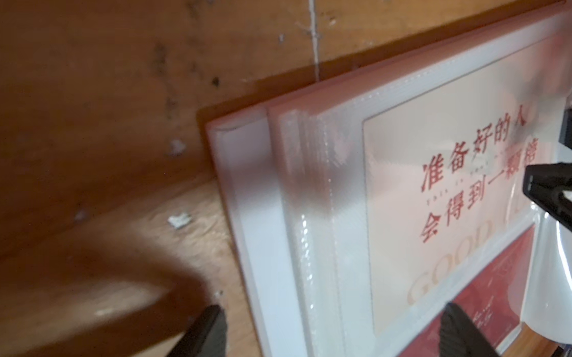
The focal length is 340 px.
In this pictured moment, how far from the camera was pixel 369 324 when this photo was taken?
0.14 m

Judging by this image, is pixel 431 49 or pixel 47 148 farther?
pixel 431 49

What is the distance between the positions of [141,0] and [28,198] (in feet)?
0.13

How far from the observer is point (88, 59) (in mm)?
67

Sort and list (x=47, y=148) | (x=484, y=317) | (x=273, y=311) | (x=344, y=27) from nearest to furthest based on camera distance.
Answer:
(x=47, y=148)
(x=344, y=27)
(x=273, y=311)
(x=484, y=317)

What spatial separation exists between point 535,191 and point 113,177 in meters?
0.18

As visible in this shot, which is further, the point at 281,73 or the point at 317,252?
the point at 317,252

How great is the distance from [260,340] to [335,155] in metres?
0.06

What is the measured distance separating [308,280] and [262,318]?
17 millimetres

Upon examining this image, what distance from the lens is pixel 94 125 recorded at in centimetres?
7.2

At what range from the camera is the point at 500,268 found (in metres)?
0.20

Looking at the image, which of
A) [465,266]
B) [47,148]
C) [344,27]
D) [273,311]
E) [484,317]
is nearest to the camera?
[47,148]

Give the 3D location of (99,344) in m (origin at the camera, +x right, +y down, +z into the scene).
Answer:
(-0.042, 0.035, 0.093)

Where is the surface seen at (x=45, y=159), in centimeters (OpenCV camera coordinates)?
(-4.4, -0.4, 7.1)

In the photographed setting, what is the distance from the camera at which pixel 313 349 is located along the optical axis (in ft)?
0.42

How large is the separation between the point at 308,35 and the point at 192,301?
73mm

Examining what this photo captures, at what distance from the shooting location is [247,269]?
0.10 m

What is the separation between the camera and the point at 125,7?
66mm

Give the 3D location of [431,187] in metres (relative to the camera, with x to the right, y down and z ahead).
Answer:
(0.057, 0.003, 0.129)

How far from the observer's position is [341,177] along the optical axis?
103mm

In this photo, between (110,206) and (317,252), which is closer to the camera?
(110,206)

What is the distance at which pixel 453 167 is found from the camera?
133mm

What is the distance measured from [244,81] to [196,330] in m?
0.06
